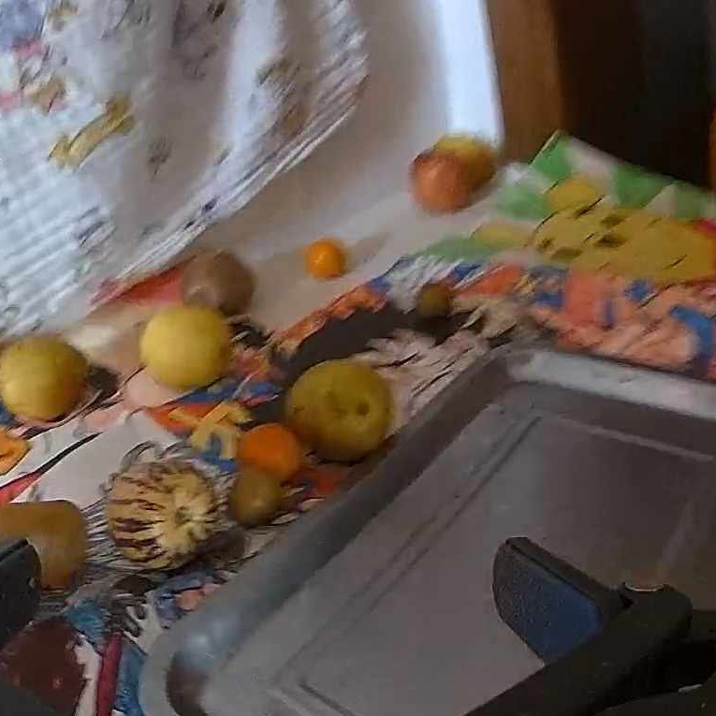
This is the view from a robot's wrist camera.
Question: With the grey metal tray at (364, 620) as reference, answer right or left: where is the striped melon-like fruit at (162, 505) in the image?
Answer: Left.

Question: Please say whether the striped melon-like fruit at (162, 505) is too wide for gripper fingers that open to 90 mm. Return a boolean.
Answer: False

Question: To put the grey metal tray at (364, 620) at the striped melon-like fruit at (162, 505), which way in the frame must it move? Answer with up or down.
Answer: Up.

